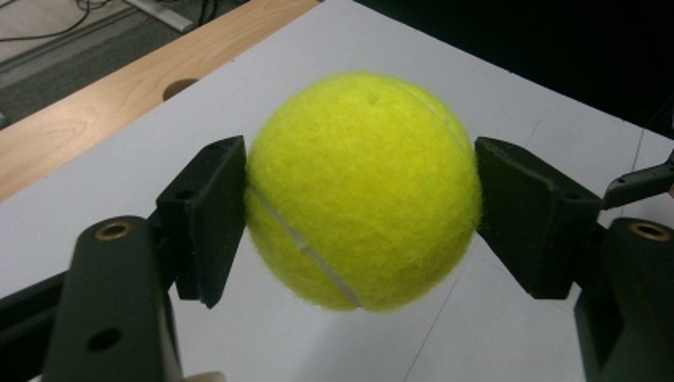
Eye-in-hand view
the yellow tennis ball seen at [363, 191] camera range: 66 mm.
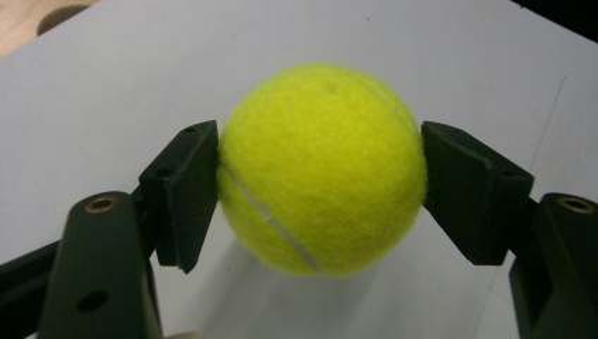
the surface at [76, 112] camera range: 173 mm.
